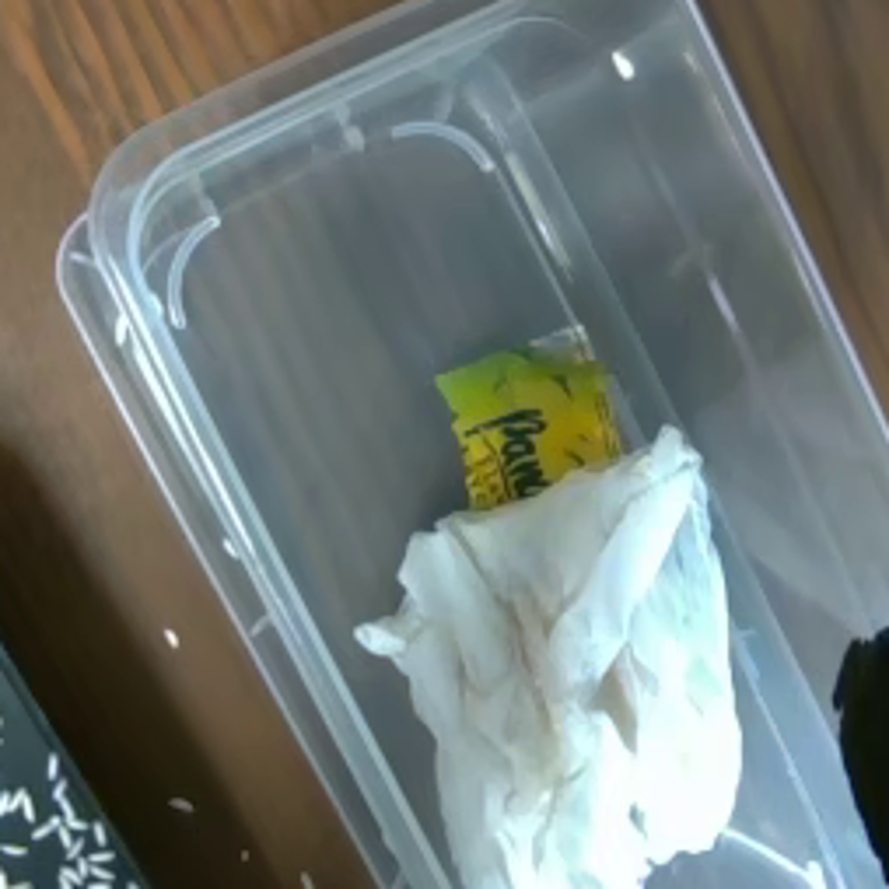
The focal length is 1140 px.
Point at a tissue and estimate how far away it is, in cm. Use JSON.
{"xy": [554, 638], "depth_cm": 29.7}
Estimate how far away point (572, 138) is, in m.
0.345
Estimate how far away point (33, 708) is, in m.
0.296
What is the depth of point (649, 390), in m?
0.350
